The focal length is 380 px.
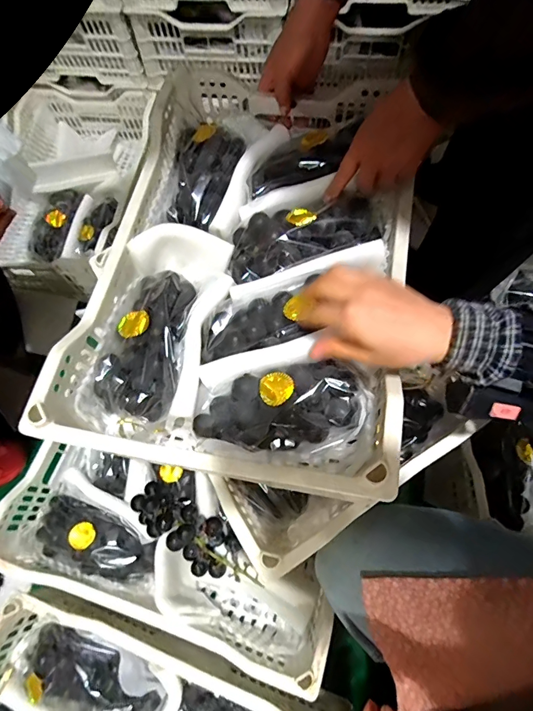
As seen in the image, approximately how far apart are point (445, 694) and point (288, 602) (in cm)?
22.6

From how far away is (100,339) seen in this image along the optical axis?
0.44 m

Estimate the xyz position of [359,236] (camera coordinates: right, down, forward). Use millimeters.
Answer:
(114, -145, 469)

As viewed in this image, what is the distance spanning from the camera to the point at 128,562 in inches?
23.74

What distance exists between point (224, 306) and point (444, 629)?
416 millimetres

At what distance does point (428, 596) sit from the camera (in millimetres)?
405

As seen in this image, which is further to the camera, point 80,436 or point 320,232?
point 320,232

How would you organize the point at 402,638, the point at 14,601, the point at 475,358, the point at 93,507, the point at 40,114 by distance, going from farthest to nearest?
the point at 40,114
the point at 93,507
the point at 14,601
the point at 402,638
the point at 475,358

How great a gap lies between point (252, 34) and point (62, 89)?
1.606 feet

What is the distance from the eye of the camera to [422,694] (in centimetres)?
43.3

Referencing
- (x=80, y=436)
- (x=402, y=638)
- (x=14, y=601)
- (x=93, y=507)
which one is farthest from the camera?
(x=93, y=507)

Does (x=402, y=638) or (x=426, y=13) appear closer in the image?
(x=402, y=638)

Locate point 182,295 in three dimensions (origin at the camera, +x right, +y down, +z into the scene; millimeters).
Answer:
(-105, -74, 479)

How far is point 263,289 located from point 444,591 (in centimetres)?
38.2

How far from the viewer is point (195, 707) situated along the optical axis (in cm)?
52.1

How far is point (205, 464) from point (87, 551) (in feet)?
1.27

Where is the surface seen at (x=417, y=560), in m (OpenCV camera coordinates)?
(0.165, 0.224, 0.420)

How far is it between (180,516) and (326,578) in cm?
24.1

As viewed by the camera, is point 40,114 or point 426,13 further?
point 40,114

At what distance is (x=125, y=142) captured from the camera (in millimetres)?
1003

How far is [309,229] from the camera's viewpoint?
46.6cm

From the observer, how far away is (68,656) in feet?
1.75

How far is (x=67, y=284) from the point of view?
84.7cm
